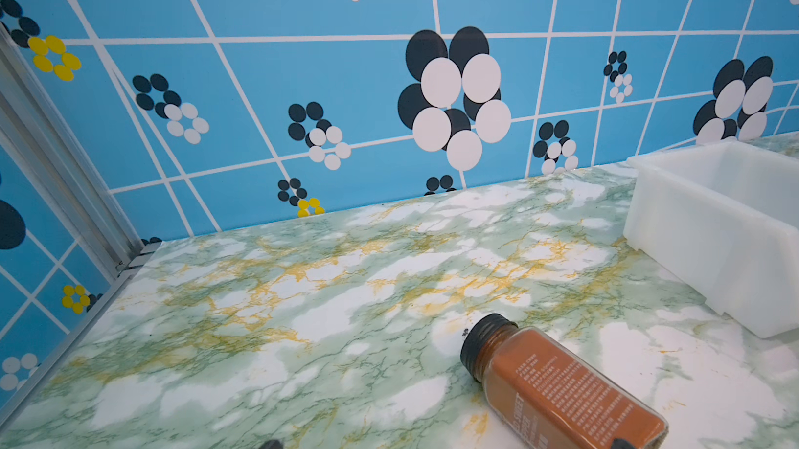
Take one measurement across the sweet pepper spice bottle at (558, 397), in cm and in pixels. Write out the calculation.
Real size: about 5.2 cm
Edges: (526, 442), (584, 362)
Size in the image = sqrt((584 - 526)^2 + (442 - 362)^2) = 99 px
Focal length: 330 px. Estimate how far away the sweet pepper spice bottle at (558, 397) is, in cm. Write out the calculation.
Distance from the camera = focal length * real size / size in the image = 330 * 5.2 / 99 = 17.3 cm
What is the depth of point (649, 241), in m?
0.32
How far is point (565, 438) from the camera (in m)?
0.16
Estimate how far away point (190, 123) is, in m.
0.39
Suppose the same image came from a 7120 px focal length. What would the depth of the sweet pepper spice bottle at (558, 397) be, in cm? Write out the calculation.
Distance from the camera = focal length * real size / size in the image = 7120 * 5.2 / 99 = 374.0 cm
